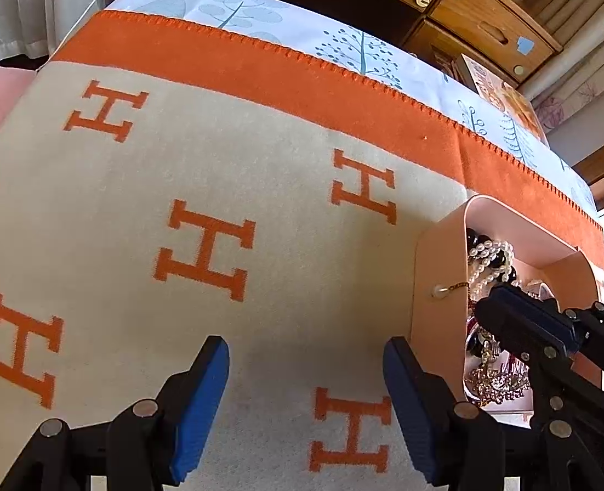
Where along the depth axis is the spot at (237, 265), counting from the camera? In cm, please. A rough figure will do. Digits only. 17
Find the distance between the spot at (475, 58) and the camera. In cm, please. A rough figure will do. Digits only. 70
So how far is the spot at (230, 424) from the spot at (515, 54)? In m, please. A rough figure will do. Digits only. 0.96
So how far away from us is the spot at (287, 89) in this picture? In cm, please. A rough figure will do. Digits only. 22
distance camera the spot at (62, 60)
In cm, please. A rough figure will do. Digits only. 17
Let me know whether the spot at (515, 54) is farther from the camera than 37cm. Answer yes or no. Yes.
